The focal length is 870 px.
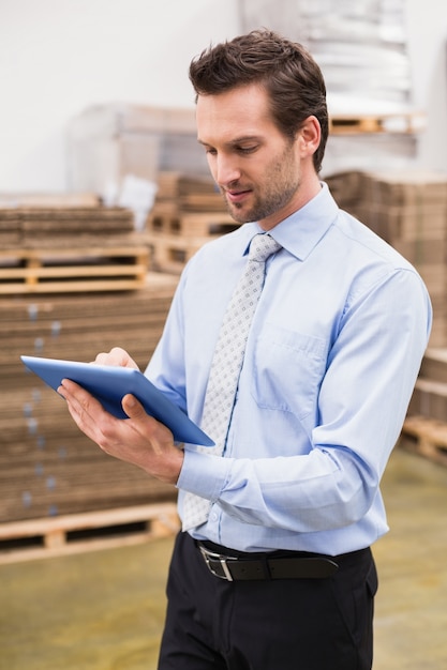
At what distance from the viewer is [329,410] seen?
6.06ft

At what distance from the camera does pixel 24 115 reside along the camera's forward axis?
8266mm

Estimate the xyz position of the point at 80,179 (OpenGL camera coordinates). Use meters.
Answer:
(-1.31, 1.44, -8.04)

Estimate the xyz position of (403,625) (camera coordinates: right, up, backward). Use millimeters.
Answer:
(831, -1342, -4027)

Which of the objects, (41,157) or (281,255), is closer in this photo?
(281,255)

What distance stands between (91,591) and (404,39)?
241 inches

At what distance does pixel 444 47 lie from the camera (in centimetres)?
1003

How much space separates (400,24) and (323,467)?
289 inches

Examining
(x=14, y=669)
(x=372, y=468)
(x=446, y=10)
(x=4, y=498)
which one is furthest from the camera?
(x=446, y=10)

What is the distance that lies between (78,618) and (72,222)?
6.82 ft

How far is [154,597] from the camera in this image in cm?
431

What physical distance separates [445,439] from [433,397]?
0.52 metres

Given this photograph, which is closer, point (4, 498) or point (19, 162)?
point (4, 498)

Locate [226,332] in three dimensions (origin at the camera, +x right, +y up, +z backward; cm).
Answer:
(1, 1, -216)

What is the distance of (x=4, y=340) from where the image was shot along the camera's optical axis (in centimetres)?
472

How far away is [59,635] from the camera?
3959mm

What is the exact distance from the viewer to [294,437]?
1986 mm

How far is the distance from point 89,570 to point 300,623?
276 cm

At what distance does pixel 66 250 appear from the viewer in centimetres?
478

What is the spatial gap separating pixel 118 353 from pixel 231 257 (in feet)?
1.40

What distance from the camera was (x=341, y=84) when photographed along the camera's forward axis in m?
7.80

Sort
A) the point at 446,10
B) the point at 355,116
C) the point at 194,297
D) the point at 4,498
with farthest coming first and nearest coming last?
the point at 446,10
the point at 355,116
the point at 4,498
the point at 194,297
